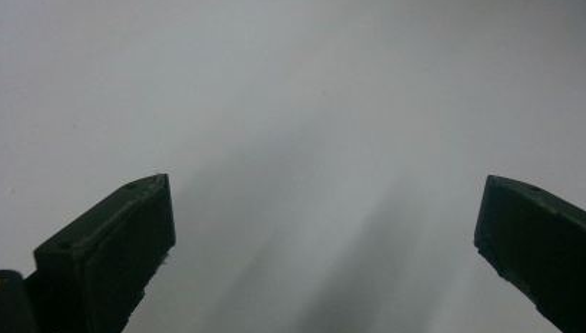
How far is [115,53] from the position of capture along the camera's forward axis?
0.197 m

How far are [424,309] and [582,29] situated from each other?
0.242 metres

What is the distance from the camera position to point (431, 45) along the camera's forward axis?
210 mm

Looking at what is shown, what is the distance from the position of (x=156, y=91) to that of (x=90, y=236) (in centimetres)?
14.6

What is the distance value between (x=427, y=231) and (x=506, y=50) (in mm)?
152

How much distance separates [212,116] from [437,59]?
149 mm

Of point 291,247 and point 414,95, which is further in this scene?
point 414,95

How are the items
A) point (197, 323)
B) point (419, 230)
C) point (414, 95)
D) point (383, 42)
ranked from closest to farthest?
point (197, 323) → point (419, 230) → point (414, 95) → point (383, 42)

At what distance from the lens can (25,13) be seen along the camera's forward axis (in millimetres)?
213

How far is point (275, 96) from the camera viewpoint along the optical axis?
18.3 cm

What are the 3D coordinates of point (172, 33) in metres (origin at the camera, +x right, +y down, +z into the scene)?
(-0.081, -0.089, 0.208)

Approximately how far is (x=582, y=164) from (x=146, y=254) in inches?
8.40

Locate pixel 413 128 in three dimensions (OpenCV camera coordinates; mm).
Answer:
(68, -21, 174)

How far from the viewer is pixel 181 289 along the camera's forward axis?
5.11 inches

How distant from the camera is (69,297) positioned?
0.172ft

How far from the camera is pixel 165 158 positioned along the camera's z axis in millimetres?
160

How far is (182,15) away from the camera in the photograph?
8.58 inches

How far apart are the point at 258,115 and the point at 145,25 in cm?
11.2

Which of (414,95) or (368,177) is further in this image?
(414,95)

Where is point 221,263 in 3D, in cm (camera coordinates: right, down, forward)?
(-3.1, 4.2, 13.5)

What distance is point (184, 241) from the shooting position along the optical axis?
13.9cm

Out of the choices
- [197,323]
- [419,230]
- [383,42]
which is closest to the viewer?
[197,323]

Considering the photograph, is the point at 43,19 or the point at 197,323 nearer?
the point at 197,323
